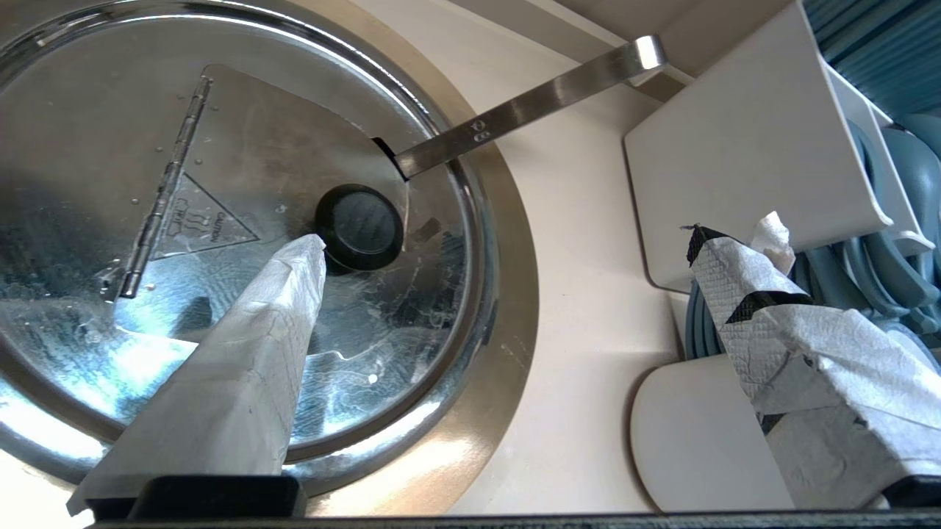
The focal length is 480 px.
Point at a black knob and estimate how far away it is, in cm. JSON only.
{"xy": [359, 225], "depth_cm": 21.1}
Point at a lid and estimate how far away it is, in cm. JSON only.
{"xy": [243, 139], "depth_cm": 21.0}
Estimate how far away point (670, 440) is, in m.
0.256
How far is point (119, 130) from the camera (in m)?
0.184
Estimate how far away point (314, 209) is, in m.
0.217
